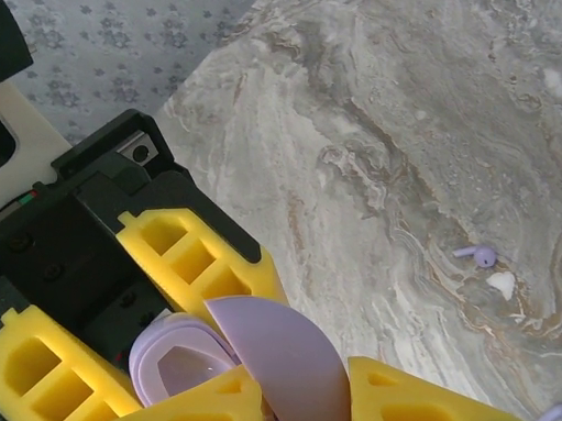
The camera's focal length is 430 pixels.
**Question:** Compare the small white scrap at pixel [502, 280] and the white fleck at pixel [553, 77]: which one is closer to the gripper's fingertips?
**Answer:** The small white scrap.

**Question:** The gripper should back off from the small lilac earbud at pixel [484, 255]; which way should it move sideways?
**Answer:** Left.

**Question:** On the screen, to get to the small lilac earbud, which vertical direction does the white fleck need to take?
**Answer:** Down.

